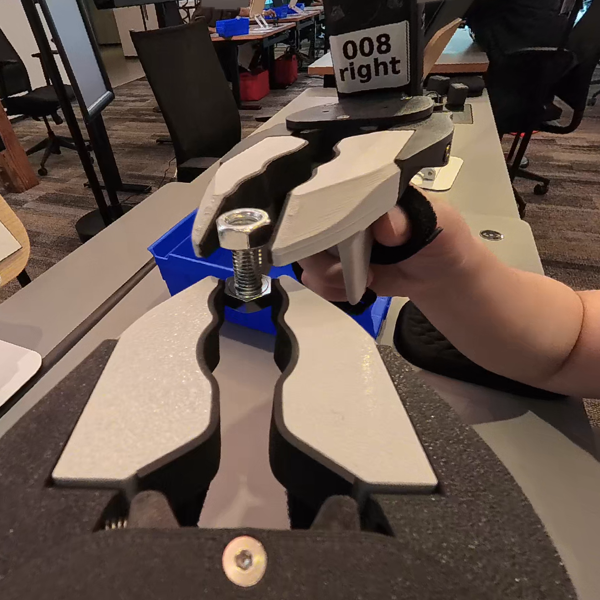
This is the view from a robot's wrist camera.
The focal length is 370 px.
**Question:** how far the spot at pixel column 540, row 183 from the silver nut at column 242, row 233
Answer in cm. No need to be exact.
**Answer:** Close to 295 cm.

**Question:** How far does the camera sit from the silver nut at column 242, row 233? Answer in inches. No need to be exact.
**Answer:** The depth is 4 in.

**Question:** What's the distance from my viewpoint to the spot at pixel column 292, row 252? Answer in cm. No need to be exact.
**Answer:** 11 cm, roughly.

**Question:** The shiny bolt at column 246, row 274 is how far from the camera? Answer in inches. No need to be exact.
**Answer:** Maybe 5 in.

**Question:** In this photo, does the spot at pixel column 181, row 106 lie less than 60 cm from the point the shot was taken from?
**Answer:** no

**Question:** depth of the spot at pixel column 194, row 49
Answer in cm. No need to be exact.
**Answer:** Approximately 138 cm.

